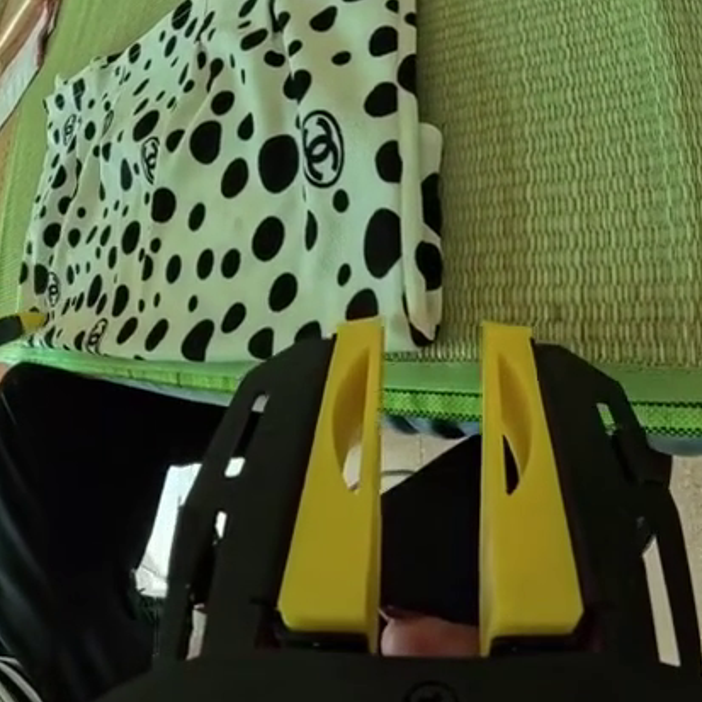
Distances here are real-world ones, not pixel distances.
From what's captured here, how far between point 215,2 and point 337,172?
21.8 cm

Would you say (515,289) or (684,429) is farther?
(515,289)

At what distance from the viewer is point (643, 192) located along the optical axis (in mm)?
147

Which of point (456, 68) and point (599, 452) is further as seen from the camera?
point (456, 68)

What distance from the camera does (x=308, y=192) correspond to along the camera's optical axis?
0.222 m

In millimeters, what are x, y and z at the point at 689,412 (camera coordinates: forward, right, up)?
(137, 116, -22)

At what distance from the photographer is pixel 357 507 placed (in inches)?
2.98

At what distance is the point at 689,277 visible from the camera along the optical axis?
0.448ft

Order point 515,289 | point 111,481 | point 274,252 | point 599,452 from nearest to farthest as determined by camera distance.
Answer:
point 599,452, point 515,289, point 274,252, point 111,481

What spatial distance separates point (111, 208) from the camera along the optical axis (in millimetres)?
379

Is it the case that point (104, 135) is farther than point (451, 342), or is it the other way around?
point (104, 135)

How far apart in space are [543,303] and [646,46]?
116 millimetres

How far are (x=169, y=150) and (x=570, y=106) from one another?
0.260 meters

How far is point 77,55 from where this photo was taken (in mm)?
525

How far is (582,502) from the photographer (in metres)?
0.070

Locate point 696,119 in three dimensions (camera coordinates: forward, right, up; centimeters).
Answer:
(13.2, 12.4, 8.6)

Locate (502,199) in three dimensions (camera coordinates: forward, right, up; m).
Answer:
(0.182, 0.061, 0.062)

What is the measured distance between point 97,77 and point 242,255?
333mm

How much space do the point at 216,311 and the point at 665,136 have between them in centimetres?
23.9

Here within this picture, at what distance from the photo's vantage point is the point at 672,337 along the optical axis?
14.0 centimetres

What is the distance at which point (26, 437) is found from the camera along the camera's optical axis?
45.7cm

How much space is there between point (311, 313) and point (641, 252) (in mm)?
145

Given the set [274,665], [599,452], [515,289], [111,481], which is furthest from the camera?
[111,481]
